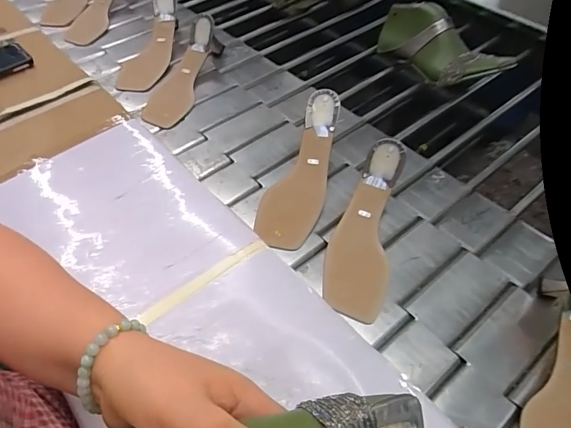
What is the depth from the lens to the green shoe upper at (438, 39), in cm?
68.1
